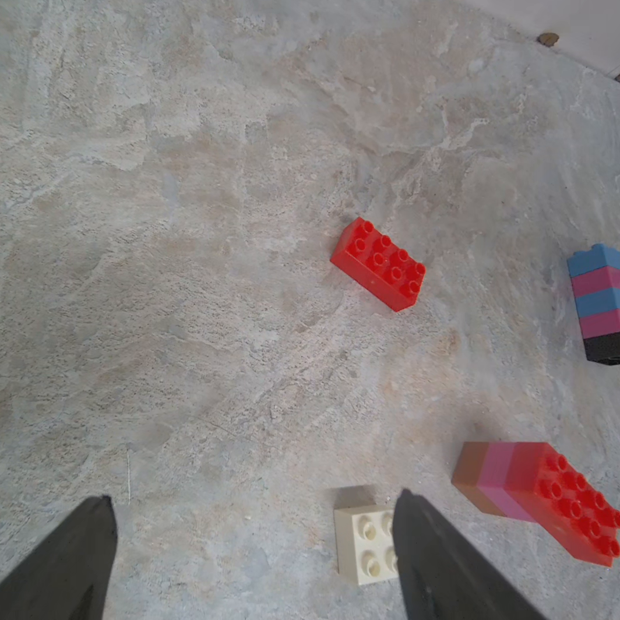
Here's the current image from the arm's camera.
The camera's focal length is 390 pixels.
**Question:** Gripper needs to go left or right to reach the pink brick seen at x=608, y=322? Format: JSON
**Answer:** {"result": "right"}

**Question:** How far should I advance the hand so its fingertips are level with the pink brick seen at x=608, y=322? Measure in meters. Format: JSON
**Answer:** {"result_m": 0.221}

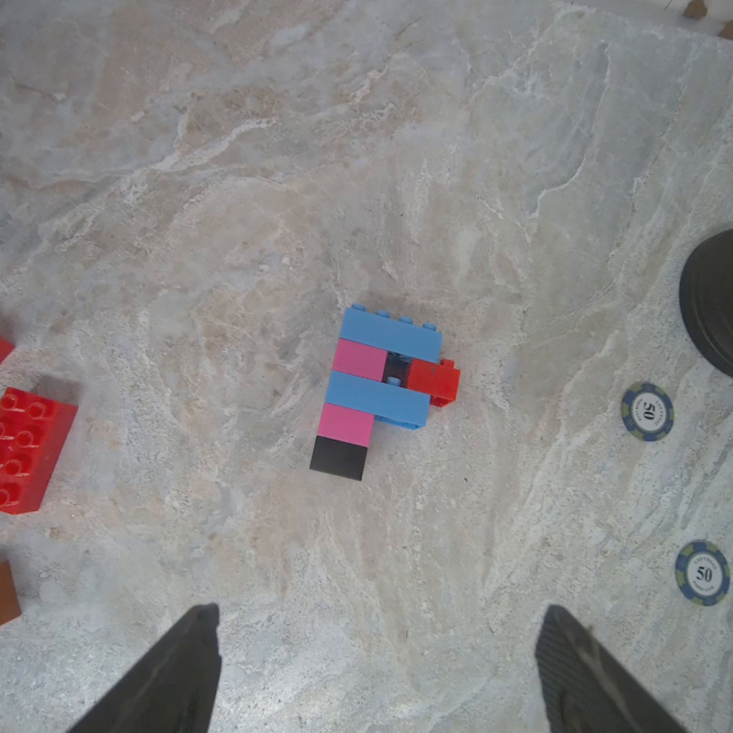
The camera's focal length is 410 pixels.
**Question:** Gripper needs to go left or right to reach the pink brick seen at x=345, y=423? Format: JSON
**Answer:** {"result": "left"}

**Question:** How far should I advance the hand so its fingertips are level with the blue slab seen at x=394, y=403? Measure in meters. Format: JSON
**Answer:** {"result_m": 0.162}

